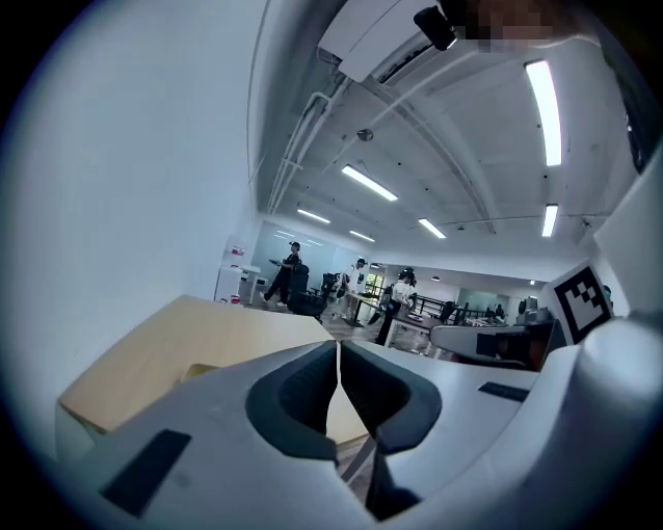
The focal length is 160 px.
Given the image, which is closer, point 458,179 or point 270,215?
point 458,179

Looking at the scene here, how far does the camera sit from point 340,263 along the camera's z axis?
200.51 inches

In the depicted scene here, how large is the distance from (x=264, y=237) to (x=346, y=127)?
11.998 feet

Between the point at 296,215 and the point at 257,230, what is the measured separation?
51.21 inches

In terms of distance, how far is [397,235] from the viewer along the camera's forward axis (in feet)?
16.780

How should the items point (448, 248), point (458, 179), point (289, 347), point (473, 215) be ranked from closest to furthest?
point (289, 347) < point (458, 179) < point (473, 215) < point (448, 248)

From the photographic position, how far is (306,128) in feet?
4.714

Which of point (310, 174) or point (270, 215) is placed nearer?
point (310, 174)

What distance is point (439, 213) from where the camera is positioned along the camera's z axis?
361.8 centimetres

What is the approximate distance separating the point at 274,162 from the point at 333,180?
151.9 centimetres

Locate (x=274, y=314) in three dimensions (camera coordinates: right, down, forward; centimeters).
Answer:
(-41.6, 36.4, 109.0)

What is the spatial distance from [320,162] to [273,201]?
5.039ft

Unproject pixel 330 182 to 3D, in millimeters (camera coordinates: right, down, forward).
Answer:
(-17, -2234, 3935)

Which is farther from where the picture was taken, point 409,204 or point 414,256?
point 414,256

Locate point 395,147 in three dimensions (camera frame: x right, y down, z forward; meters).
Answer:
(1.082, -2.010, 2.176)

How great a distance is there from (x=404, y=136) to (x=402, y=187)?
1.444 meters

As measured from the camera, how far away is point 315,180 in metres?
3.995

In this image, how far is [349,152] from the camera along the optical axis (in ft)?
8.700

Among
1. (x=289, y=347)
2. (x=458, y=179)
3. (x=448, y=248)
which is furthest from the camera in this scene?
(x=448, y=248)

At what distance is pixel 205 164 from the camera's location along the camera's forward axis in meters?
0.618

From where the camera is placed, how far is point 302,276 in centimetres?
270.0

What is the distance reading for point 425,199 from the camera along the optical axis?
10.764ft

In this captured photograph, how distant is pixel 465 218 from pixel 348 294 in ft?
12.137
